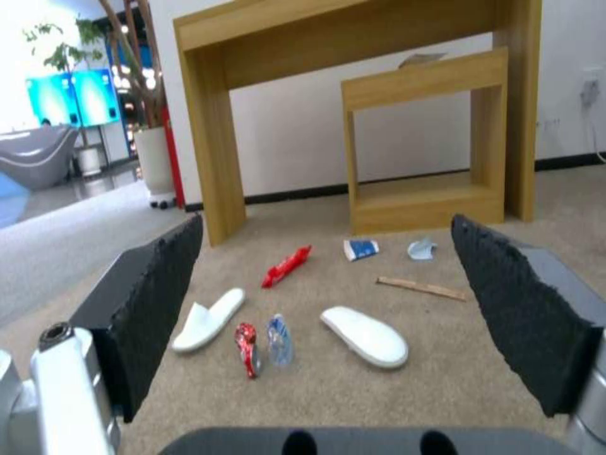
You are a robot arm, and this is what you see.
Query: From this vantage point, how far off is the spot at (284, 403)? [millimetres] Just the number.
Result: 617
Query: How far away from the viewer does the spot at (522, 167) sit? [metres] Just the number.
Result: 1.121
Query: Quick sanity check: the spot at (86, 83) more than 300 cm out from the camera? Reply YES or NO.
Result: YES.
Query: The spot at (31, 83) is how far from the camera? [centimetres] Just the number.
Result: 595.7
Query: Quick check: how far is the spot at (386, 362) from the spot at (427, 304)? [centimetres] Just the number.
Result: 25.1
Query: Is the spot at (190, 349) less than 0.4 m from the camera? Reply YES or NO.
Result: NO.
